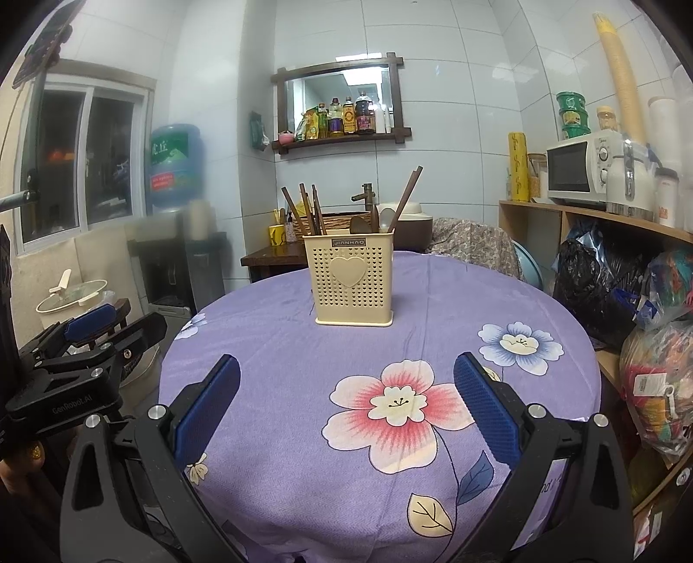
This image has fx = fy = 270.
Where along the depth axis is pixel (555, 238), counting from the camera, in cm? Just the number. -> 95.9
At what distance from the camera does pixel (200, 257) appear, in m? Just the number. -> 0.980
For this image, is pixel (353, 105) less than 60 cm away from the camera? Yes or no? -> no
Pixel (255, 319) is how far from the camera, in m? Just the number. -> 0.475
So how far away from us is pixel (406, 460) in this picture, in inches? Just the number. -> 7.3
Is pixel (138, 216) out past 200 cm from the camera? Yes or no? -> no
